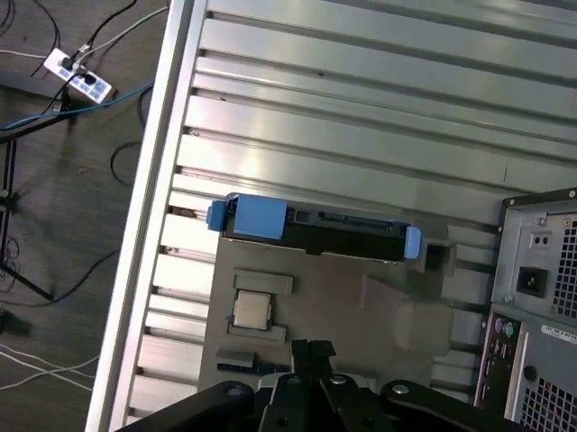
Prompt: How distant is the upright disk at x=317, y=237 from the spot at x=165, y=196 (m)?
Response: 0.210 m

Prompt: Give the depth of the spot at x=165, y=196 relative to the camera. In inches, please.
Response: 13.8 in

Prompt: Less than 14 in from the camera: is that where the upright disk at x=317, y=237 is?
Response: yes

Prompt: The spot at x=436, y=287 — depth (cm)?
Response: 34.2 cm

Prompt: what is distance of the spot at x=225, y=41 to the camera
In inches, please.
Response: 14.0 in

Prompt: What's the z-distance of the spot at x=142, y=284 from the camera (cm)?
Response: 34.7 cm

